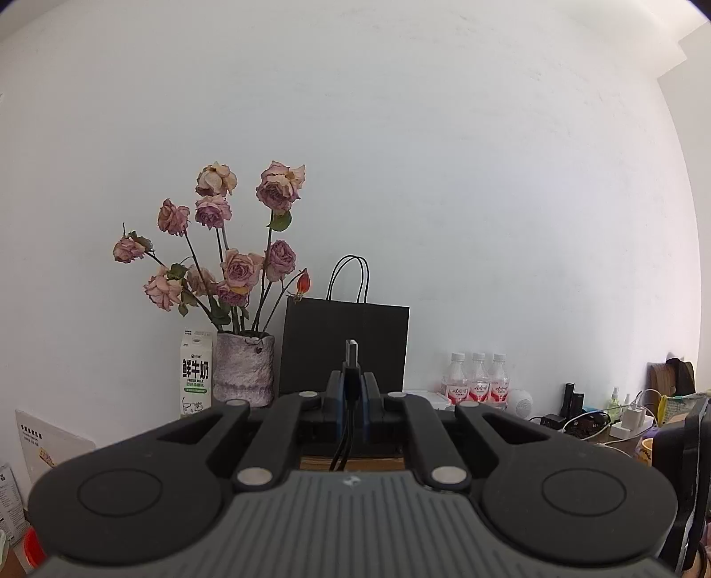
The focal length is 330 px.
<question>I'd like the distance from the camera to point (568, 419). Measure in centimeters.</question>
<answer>76.4 cm</answer>
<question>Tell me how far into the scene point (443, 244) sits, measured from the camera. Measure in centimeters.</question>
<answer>80.1 cm</answer>
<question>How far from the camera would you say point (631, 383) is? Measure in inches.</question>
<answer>34.1 in</answer>
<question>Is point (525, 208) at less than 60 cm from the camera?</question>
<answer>no</answer>
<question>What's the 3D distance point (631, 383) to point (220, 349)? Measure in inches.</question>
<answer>52.4 in</answer>
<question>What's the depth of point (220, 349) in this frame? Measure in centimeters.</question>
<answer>63.1 cm</answer>
